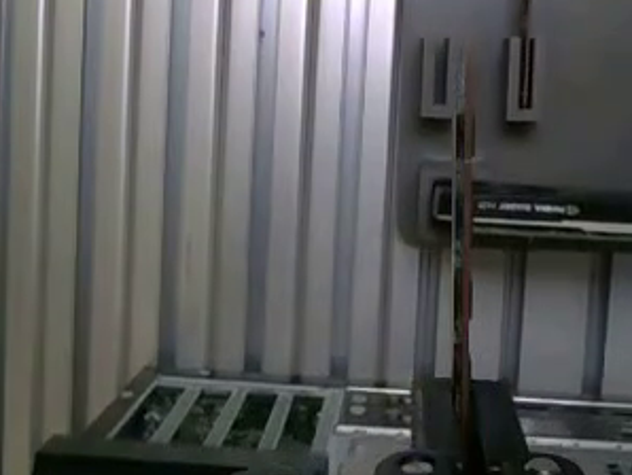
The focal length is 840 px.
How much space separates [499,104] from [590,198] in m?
0.077

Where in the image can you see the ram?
(463, 227)

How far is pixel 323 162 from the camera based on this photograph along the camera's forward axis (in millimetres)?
378

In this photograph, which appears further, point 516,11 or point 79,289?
point 79,289

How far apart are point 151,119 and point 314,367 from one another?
13.5cm

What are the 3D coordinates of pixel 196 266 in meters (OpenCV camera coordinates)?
(-0.054, 0.012, 0.391)

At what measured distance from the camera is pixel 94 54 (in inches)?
14.97

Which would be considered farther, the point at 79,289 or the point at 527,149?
the point at 79,289

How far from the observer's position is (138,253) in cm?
39.3

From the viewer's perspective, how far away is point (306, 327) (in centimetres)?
39.2

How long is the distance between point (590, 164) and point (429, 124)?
73 mm

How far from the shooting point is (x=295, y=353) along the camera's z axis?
0.394 meters

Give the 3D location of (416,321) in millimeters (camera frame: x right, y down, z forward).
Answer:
(46, 38, 387)

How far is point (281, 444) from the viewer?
12.93 inches

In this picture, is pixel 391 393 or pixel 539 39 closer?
pixel 539 39

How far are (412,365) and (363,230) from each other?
6.7cm

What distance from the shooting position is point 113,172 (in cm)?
38.8

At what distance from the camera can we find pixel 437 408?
5.83 inches
